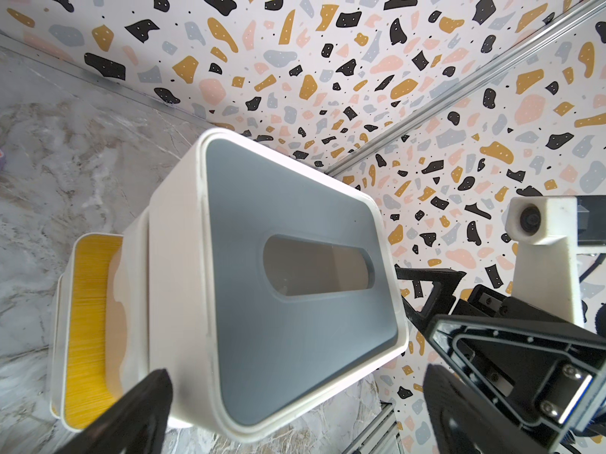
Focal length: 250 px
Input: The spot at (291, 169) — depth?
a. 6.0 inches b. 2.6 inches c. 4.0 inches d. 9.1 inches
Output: a
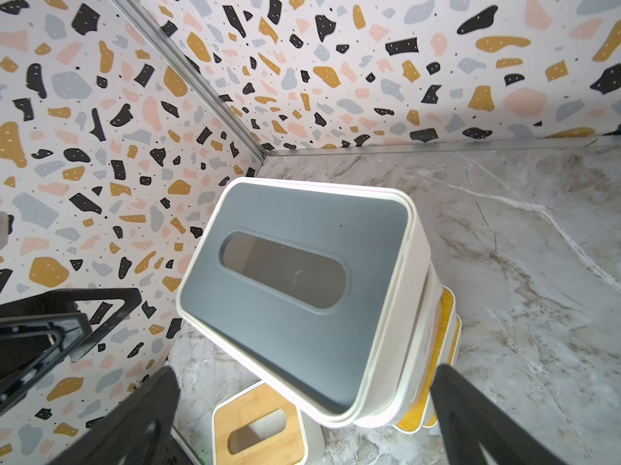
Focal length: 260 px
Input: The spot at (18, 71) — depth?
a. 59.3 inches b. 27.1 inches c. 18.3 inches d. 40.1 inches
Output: c
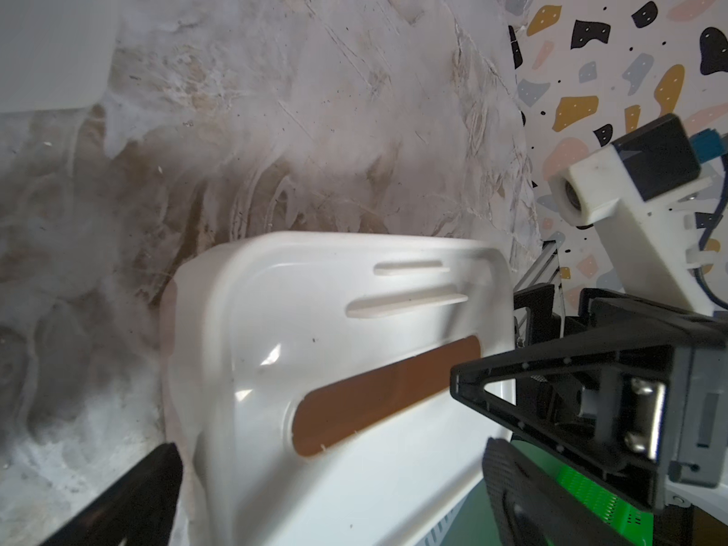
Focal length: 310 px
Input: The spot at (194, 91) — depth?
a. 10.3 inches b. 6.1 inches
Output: b
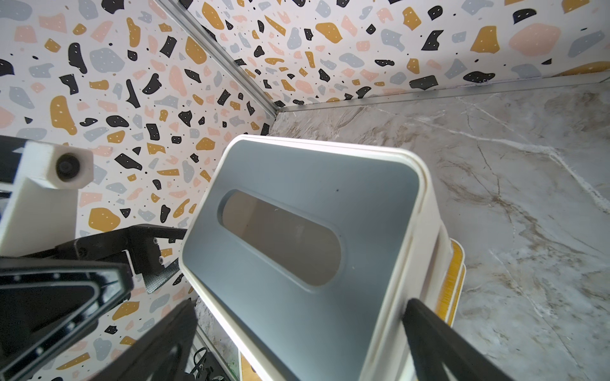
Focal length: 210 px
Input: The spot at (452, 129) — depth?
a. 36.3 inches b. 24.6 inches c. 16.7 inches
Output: c
